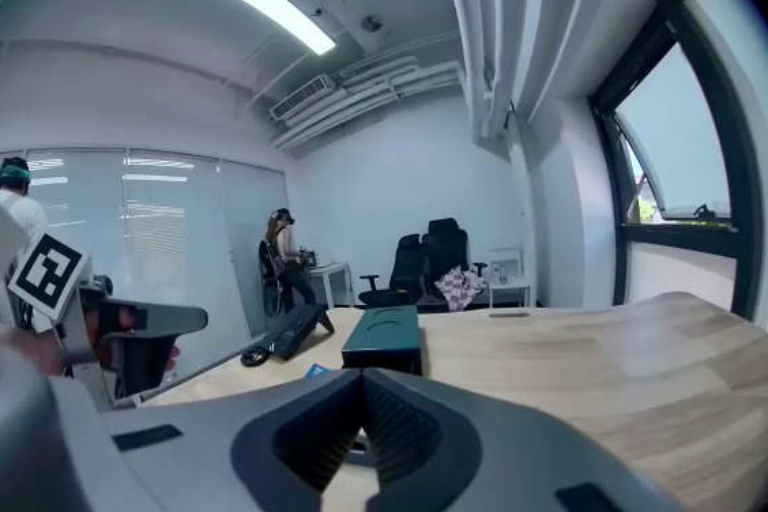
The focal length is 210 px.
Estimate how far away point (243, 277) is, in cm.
245.6
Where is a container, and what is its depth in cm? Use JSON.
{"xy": [387, 332], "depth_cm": 42.2}
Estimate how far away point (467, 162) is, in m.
2.086
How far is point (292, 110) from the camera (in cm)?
219.1
